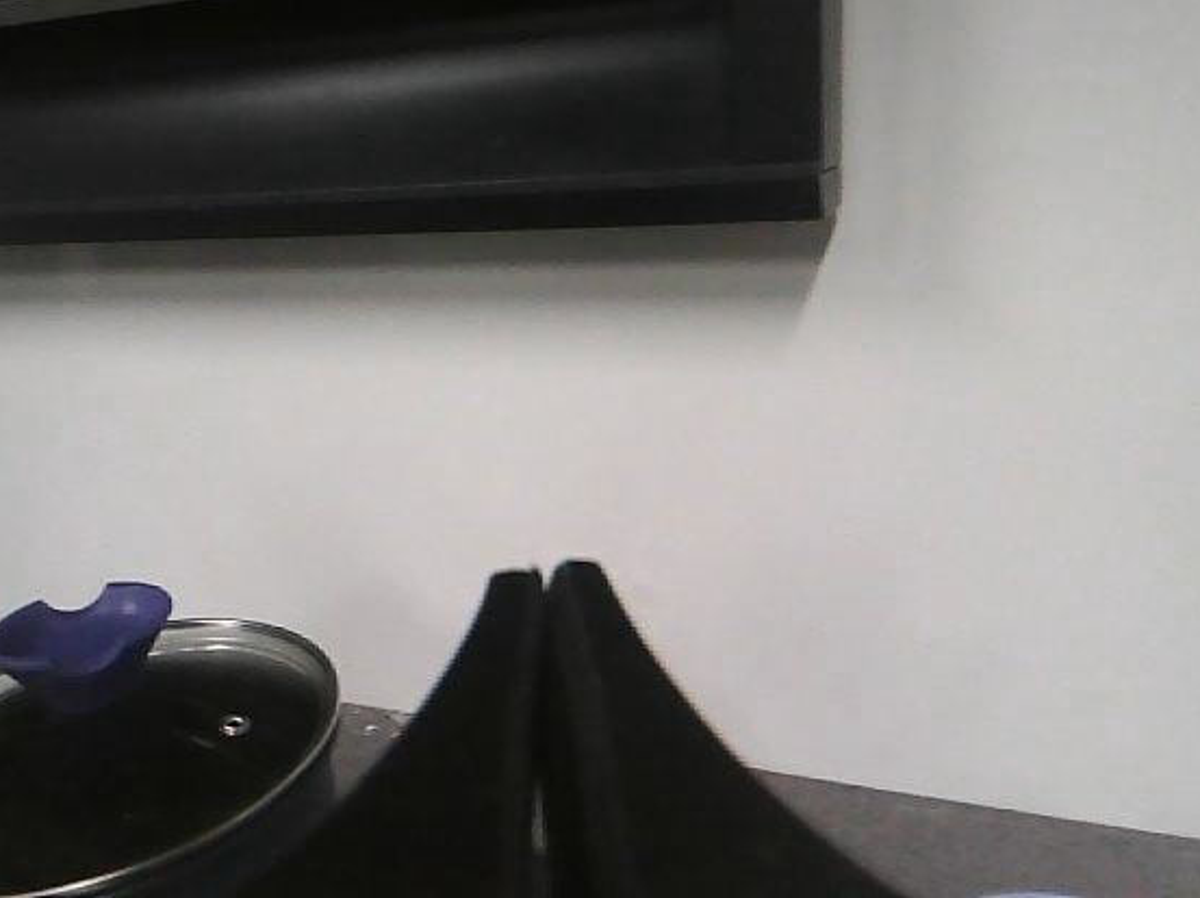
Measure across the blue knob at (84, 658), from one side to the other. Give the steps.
Physical size ≈ 3.7 cm
Edges: (73, 610), (96, 707)
Apparent size = √((96 − 73)² + (707 − 610)²) = 100 px
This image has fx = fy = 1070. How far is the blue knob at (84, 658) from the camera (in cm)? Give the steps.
Distance = focal length × physical size / apparent size = 1070 × 3.7 / 100 = 39.6 cm
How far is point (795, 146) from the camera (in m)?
0.429
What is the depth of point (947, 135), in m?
0.473
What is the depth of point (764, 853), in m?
0.064
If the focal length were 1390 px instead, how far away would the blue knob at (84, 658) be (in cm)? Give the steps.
Distance = focal length × physical size / apparent size = 1390 × 3.7 / 100 = 51.4 cm
